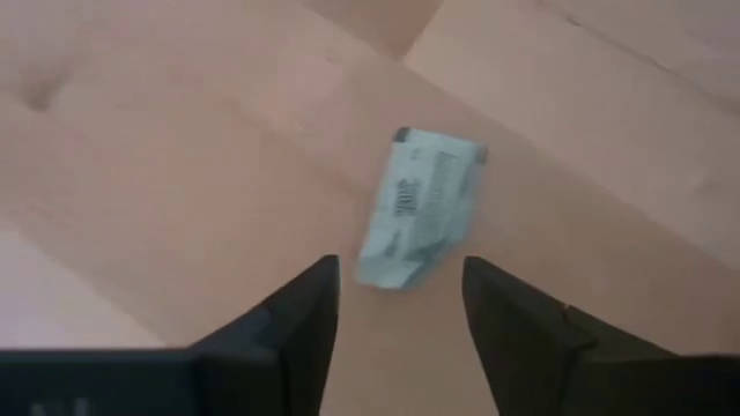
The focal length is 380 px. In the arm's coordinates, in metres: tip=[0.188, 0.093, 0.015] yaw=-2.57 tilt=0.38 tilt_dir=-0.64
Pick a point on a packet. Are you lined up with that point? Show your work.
Packet: pixel (419, 208)
Spot straight below the gripper: (409, 257)
Error right in the picture ≈ 0.004 m
Error up in the picture ≈ 0.018 m
Picture right, in the arm's axes = (cos(yaw), sin(yaw)) = (cos(-2.57), sin(-2.57)) = (-0.841, -0.541)
Picture up, in the arm's axes = (-sin(yaw), cos(yaw)) = (0.541, -0.841)
Move = error right × picture right + error up × picture up = 0.004 × (-0.841, -0.541) + 0.018 × (0.541, -0.841) = (0.006, -0.017) m
New position = tip + move = (0.188, 0.093) + (0.006, -0.017) = (0.194, 0.076) m
Length of the move = √(0.006² + (-0.017)²) = 0.018 m
Lined up (within 0.02 m)? 0.018 < 0.02, so yes
